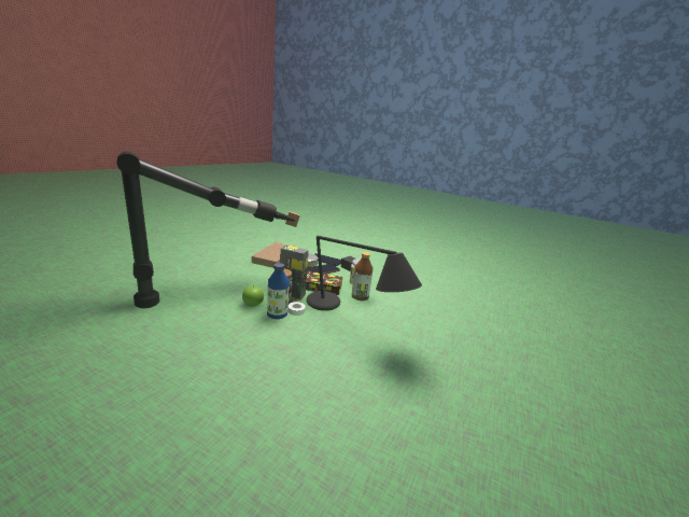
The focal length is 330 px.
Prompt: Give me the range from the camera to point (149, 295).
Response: The camera is separated from point (149, 295) by 3.3 feet.

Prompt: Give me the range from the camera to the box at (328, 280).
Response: The camera is separated from the box at (328, 280) by 4.1 feet.

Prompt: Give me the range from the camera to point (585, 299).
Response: The camera is separated from point (585, 299) by 4.7 feet.

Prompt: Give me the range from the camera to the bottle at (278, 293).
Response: The camera is separated from the bottle at (278, 293) by 3.3 feet.

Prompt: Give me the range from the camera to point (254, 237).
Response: The camera is separated from point (254, 237) by 5.7 feet.

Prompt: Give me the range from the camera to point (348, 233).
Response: The camera is separated from point (348, 233) by 6.5 feet.

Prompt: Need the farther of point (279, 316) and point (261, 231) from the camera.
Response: As for point (279, 316) and point (261, 231), the farther away is point (261, 231).

